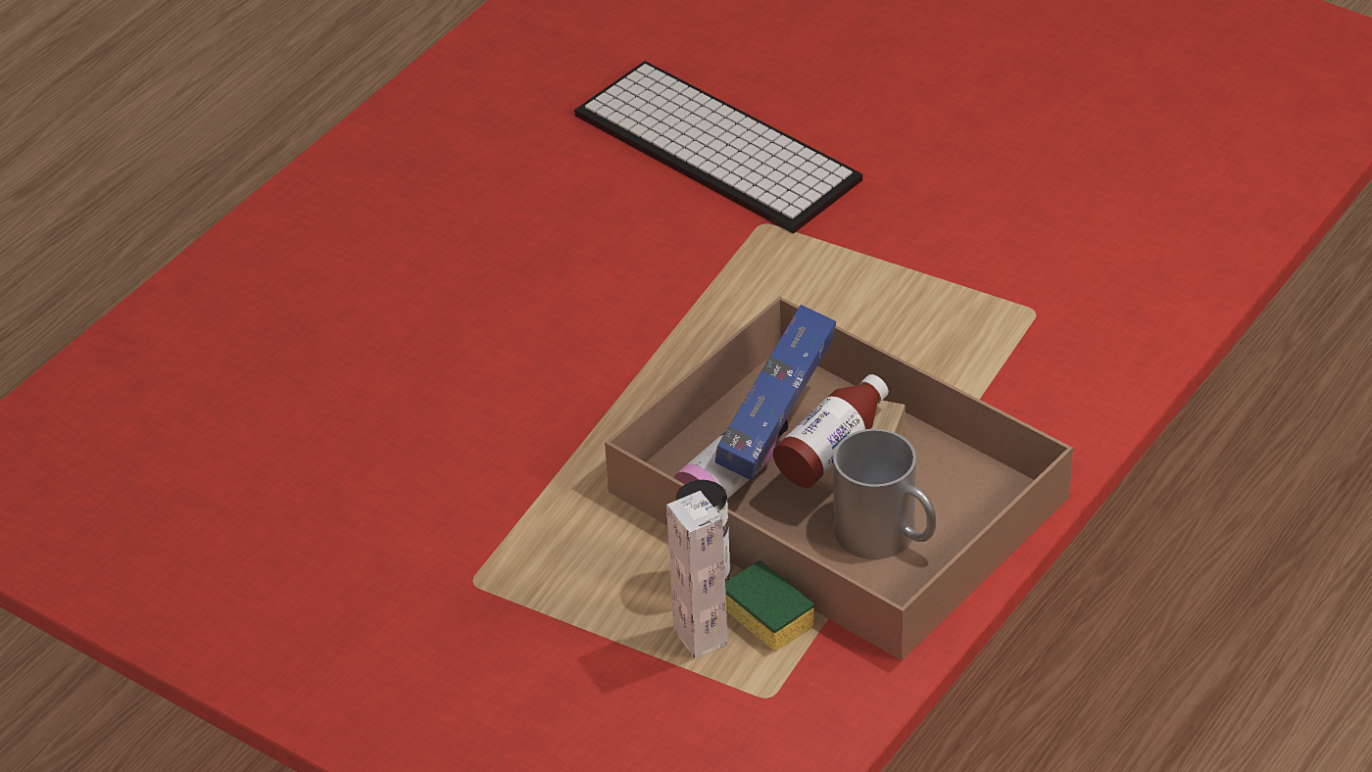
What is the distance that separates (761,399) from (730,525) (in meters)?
0.150

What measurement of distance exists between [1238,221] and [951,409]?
1.672 feet

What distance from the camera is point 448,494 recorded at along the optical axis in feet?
11.121

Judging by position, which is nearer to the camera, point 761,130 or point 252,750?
point 761,130

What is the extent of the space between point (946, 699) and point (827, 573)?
3.140 ft

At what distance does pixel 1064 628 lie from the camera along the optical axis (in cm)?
418.3

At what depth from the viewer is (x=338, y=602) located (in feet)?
10.754

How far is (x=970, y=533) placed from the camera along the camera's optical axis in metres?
3.312

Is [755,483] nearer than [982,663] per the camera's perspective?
Yes

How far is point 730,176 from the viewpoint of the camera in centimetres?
374.5

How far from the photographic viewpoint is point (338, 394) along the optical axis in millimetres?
3514

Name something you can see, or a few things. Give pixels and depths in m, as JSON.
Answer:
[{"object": "bottle", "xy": [827, 431], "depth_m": 3.289}, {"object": "box", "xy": [697, 574], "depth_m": 3.118}]

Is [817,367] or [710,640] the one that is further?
[817,367]

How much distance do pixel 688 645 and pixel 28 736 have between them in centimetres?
127.6

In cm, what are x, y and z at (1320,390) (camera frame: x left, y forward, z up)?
(-92.1, 450.4, -0.6)

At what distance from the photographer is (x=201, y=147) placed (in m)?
5.018

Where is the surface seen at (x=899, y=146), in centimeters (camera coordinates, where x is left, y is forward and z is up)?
(-26.1, 380.3, 29.4)

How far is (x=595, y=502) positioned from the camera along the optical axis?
3.372 meters
